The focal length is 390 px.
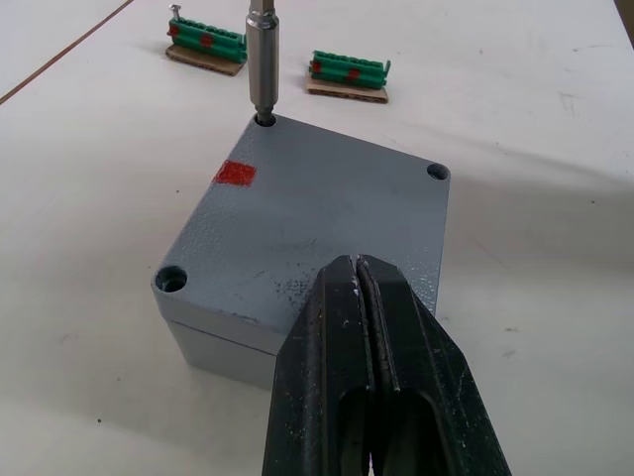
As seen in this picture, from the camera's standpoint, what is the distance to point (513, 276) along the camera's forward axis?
182mm

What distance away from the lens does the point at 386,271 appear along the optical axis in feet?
0.282

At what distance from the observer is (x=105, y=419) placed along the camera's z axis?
0.126 metres

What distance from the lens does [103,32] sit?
0.813 feet

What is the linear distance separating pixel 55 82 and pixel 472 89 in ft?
0.854

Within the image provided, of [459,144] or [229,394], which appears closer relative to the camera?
[229,394]

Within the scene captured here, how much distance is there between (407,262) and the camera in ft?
0.350

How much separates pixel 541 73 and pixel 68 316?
34.6 cm

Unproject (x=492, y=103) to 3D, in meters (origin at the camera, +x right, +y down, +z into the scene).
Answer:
(0.122, -0.091, 0.265)

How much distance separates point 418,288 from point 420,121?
16.8 centimetres

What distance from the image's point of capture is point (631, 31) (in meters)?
0.370

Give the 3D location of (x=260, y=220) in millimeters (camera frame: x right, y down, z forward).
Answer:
(-16, -4, 111)

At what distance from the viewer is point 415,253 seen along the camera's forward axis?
10.9cm

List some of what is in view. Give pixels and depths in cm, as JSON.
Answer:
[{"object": "lid", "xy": [317, 212], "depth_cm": 11.6}]

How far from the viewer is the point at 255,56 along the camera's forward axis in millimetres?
115

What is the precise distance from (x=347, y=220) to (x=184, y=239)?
0.046 m

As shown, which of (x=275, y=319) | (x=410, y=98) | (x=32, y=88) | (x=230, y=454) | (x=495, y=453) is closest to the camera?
(x=495, y=453)

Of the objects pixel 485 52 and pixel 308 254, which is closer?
pixel 308 254
